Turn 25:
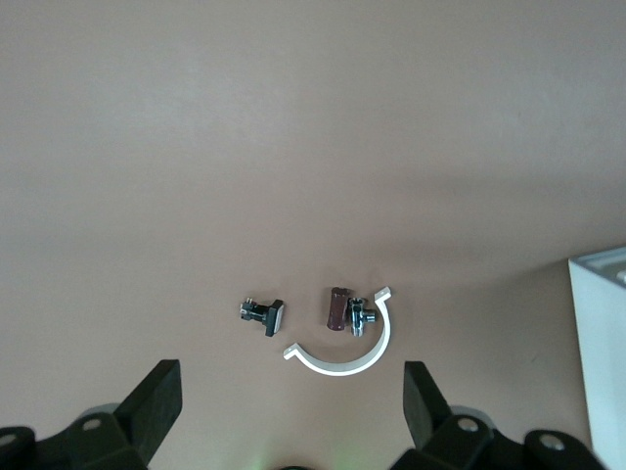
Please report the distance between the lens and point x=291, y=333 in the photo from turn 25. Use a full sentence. The distance between the lens and point x=291, y=333 in the photo from turn 25 is 61.8 cm.
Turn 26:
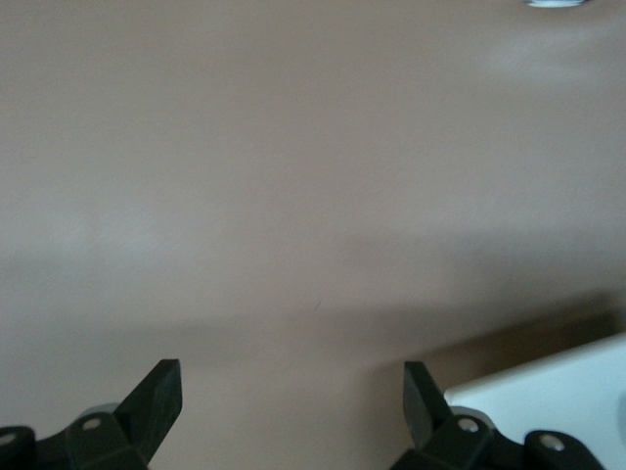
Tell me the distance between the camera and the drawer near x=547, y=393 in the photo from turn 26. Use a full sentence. The drawer near x=547, y=393 in the photo from turn 26 sits 29.8 cm from the camera.
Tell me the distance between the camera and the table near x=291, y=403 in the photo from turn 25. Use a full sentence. The camera sees the table near x=291, y=403 in the photo from turn 25 at a depth of 65.2 cm.
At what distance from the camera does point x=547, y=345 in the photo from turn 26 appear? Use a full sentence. Point x=547, y=345 in the photo from turn 26 lies at roughly 33.9 cm from the camera.
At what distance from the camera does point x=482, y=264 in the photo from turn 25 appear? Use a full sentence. Measured from the camera, point x=482, y=264 in the photo from turn 25 is 57.4 cm away.
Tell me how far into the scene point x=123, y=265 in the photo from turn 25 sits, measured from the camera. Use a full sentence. The distance from the camera to point x=123, y=265 in the photo from turn 25 comes out to 60.3 cm.
